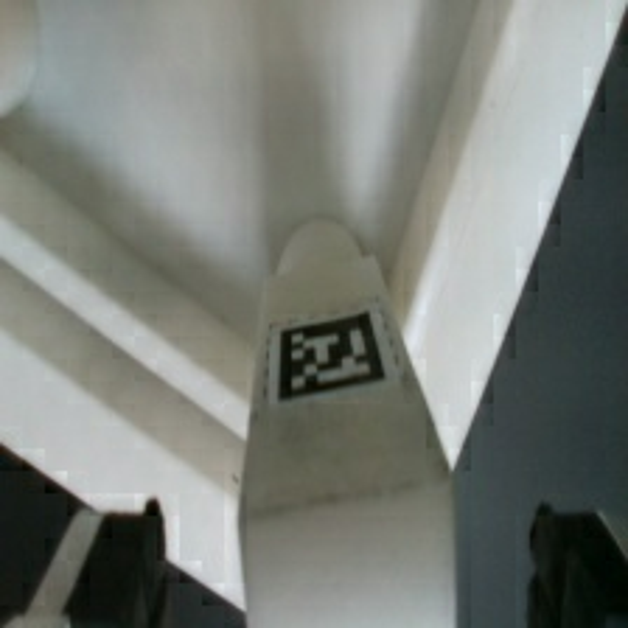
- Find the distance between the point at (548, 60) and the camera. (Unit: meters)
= 0.117
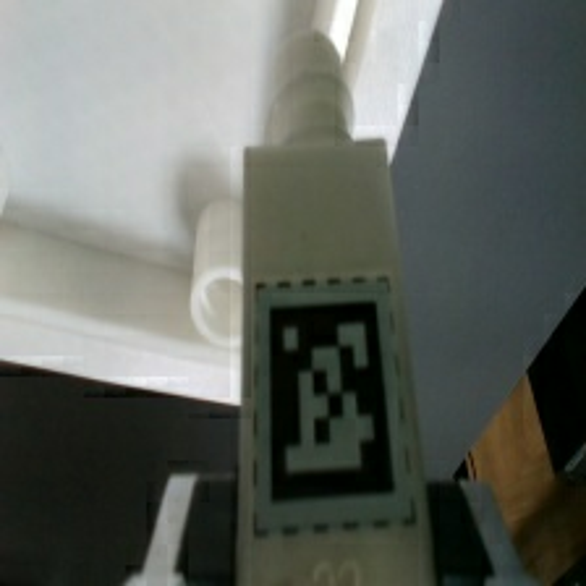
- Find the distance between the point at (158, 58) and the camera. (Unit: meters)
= 0.159
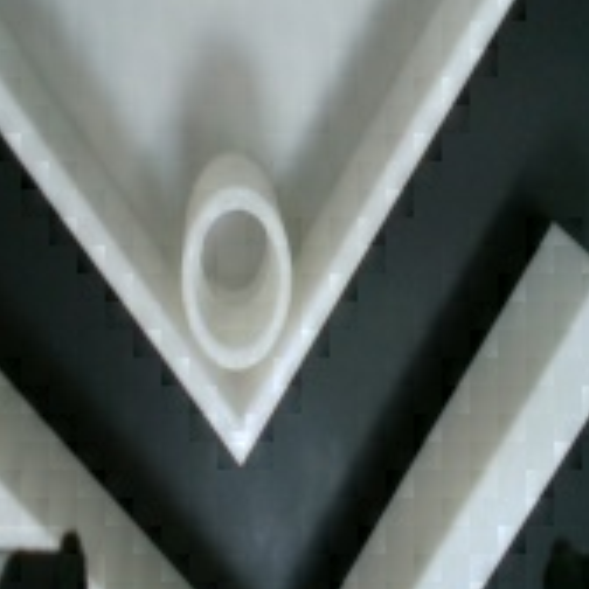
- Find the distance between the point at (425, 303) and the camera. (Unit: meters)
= 0.205
